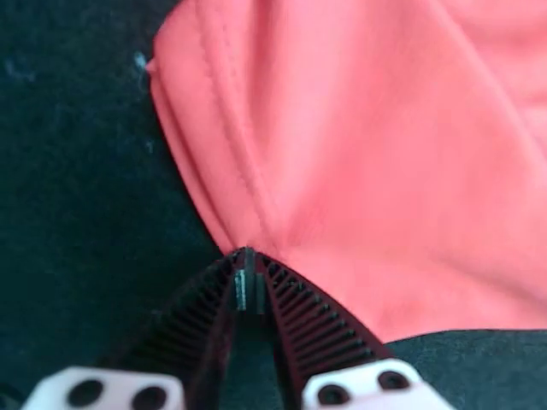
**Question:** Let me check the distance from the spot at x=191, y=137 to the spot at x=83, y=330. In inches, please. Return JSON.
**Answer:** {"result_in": 3.8}

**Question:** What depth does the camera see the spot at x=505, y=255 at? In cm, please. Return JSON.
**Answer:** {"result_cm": 12.2}

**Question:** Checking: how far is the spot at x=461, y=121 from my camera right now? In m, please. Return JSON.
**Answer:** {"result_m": 0.108}

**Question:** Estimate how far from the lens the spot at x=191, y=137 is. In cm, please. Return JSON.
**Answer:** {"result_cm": 10.6}

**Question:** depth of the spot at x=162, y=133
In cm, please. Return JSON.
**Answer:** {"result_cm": 10.9}

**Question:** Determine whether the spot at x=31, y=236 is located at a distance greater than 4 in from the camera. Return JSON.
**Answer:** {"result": true}

